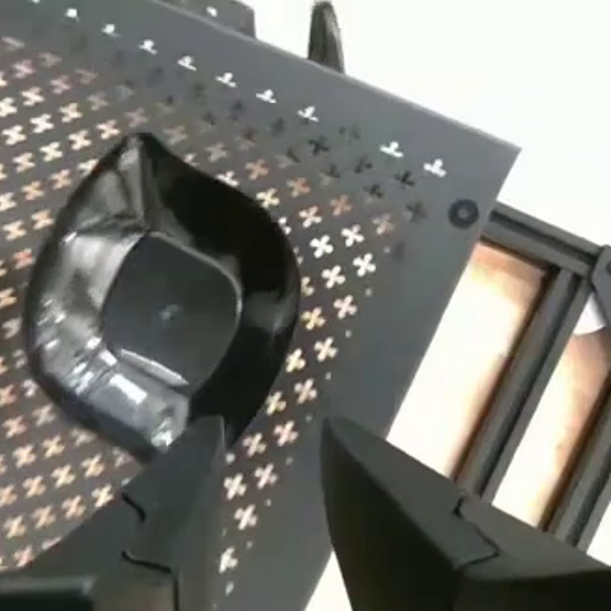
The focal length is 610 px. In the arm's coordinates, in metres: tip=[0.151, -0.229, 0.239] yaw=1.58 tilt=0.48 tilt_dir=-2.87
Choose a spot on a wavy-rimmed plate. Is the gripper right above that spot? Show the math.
Wavy-rimmed plate: at (157, 316)
Where the gripper would land: (293, 417)
Gap right in the image ~ -0.044 m
Gap up in the image ~ 0.032 m
Image right, in the arm's axes = (cos(yaw), sin(yaw)) = (cos(1.58), sin(1.58)) = (-0.009, 1.000)
Image up, in the arm's axes = (-sin(yaw), cos(yaw)) = (-1.000, -0.009)
Move = gap right * image right + gap up * image up = -0.044 * (-0.009, 1.000) + 0.032 * (-1.000, -0.009) = (-0.032, -0.044) m
New position = tip + move = (0.151, -0.229) + (-0.032, -0.044) = (0.119, -0.273) m
Length of the move = sqrt((-0.032)**2 + (-0.044)**2) = 0.054 m
Lined up (within 0.02 m)? 0.054 >= 0.02, so no
